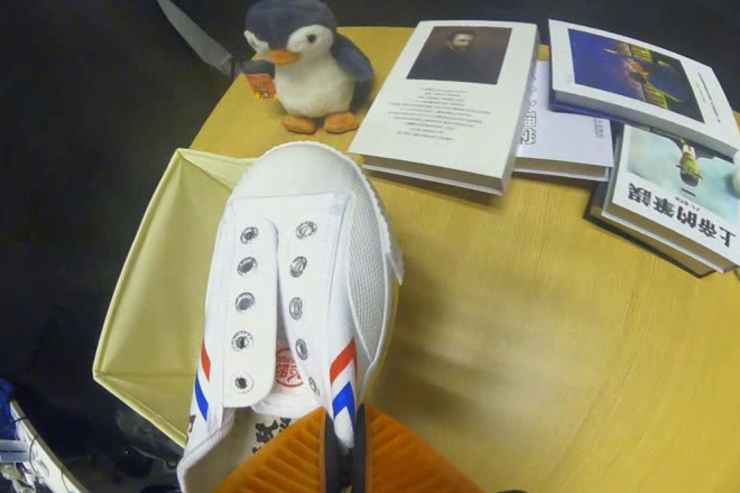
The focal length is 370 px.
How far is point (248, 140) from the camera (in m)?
0.547
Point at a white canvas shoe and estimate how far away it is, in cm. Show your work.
Position in the image: (290, 285)
Edge pixels: (204, 310), (387, 337)
Span in pixels = √((387 − 204)² + (337 − 310)²) = 185 px
True span ≈ 7.6 cm
Distance = focal length × true span / span in pixels = 370 × 7.6 / 185 = 15.2 cm
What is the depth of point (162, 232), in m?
0.331
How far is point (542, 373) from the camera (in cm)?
31.2
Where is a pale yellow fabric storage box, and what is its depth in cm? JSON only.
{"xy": [156, 296], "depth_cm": 34.1}
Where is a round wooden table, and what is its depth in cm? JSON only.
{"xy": [571, 352], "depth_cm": 30.8}
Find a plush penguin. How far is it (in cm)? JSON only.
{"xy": [304, 61], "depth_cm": 34.7}
